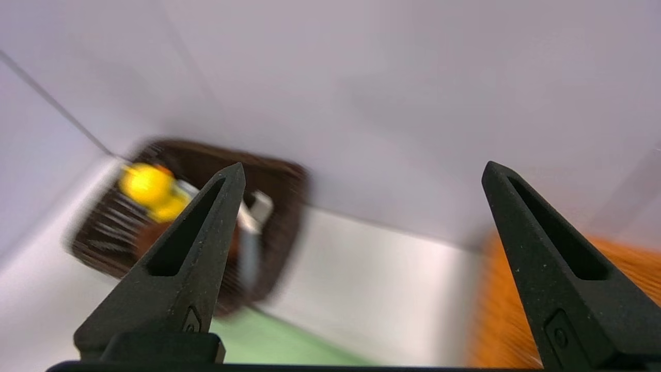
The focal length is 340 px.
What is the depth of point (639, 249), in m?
0.298
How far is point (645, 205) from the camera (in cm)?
25.9
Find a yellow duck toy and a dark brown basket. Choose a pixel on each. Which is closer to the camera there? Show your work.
Yellow duck toy: pixel (147, 182), depth ≈ 43.9 cm
Dark brown basket: pixel (193, 160), depth ≈ 48.9 cm
Comparison: 43.9 < 48.9
Answer: yellow duck toy
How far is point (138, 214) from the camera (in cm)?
49.8
